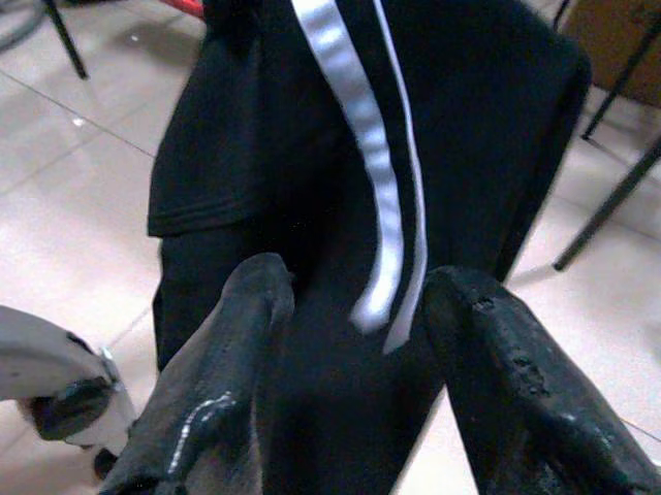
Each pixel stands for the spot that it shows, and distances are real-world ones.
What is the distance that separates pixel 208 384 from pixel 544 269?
1.02 meters

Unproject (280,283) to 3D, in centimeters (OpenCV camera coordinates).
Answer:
(-1.0, 0.9, 8.6)

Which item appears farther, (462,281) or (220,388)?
(462,281)

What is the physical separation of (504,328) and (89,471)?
2.955ft

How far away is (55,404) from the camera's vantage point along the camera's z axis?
45.9 centimetres

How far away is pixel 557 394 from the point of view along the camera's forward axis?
0.190 ft

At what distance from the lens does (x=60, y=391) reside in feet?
1.51

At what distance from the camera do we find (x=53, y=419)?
18.25 inches

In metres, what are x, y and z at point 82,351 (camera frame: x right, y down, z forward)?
(-0.298, 0.136, 0.509)

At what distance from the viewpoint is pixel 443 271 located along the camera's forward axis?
0.292ft

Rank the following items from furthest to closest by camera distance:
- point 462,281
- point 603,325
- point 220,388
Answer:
point 603,325 > point 462,281 > point 220,388

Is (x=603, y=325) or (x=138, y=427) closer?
(x=138, y=427)

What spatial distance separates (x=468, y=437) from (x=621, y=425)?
0.086 ft

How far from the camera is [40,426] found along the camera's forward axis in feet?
1.51

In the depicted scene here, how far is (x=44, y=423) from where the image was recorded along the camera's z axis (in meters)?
0.46

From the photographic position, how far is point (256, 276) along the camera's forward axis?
0.275 ft

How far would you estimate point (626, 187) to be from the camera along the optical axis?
800 mm

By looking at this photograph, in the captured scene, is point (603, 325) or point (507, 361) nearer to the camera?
point (507, 361)

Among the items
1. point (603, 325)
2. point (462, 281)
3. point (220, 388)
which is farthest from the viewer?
point (603, 325)

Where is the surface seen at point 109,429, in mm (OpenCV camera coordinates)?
(-293, 258, 565)

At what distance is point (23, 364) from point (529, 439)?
1.607 feet

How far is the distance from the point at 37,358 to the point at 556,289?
94.6 centimetres

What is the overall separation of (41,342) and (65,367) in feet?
0.14
